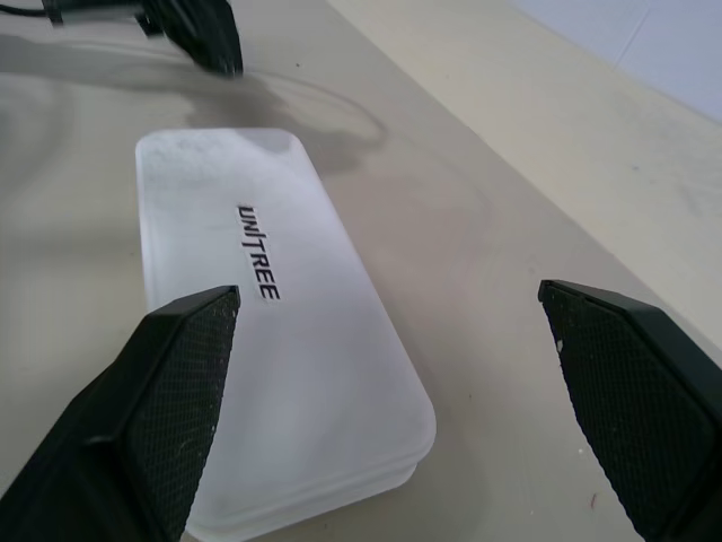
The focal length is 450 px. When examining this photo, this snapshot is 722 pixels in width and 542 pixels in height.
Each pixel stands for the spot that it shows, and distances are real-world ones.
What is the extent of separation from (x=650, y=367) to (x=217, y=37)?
0.219m

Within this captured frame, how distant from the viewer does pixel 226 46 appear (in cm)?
20.9

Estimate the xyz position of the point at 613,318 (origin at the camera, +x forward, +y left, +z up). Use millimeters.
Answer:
(75, -45, -8)

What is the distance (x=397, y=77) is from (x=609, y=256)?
0.773 ft

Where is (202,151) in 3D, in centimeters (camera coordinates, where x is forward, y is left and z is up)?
(21.8, 7.4, 5.8)

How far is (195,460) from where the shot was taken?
7.4cm

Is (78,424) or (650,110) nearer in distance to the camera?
(78,424)

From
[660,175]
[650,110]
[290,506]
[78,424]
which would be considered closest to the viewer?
[78,424]

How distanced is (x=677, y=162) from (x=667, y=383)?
46.7 centimetres

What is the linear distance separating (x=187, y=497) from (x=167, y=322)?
2.8cm

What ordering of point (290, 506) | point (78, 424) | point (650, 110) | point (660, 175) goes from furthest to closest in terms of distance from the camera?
point (650, 110) > point (660, 175) > point (290, 506) > point (78, 424)

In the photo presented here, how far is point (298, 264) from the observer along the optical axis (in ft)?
0.588

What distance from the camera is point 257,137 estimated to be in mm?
239

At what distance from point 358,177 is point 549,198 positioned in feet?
0.484

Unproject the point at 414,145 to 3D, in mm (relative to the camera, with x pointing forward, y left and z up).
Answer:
(319, -44, 90)

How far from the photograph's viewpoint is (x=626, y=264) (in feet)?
0.945

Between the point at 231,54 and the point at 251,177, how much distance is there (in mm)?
59

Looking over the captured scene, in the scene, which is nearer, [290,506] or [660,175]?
[290,506]

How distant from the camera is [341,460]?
0.416 feet

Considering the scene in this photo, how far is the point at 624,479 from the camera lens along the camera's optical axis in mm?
71

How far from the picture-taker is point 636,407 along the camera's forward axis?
6.9 cm

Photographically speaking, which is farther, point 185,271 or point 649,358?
point 185,271

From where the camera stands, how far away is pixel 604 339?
0.078 m
